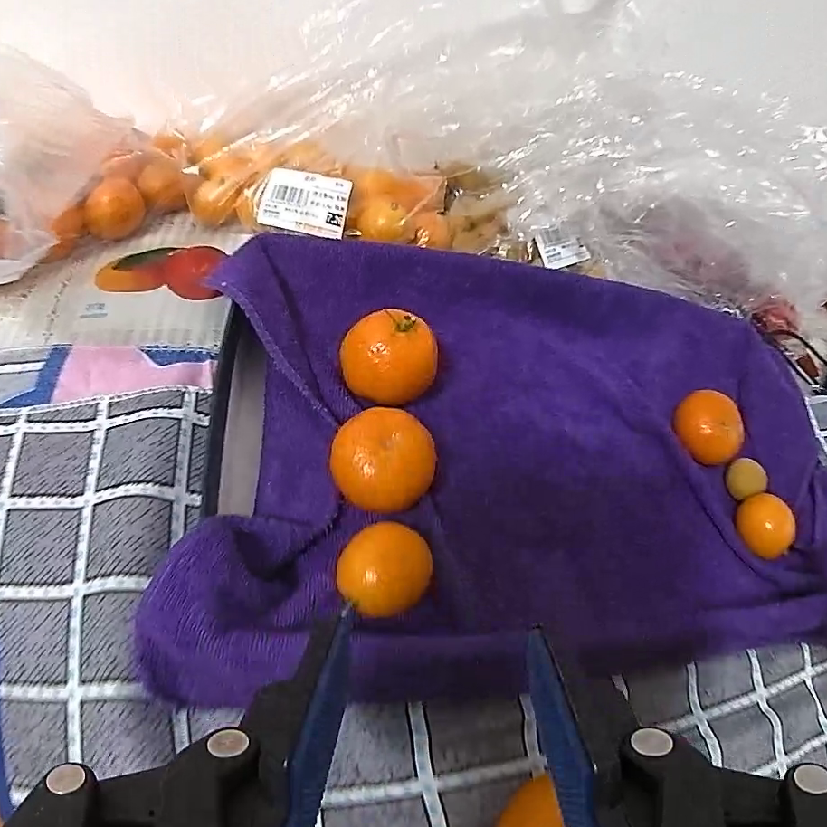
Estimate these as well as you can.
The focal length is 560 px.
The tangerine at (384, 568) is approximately 0.03 meters in width.
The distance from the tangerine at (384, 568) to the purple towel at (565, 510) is 0.10 meters.
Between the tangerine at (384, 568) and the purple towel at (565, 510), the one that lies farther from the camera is the purple towel.
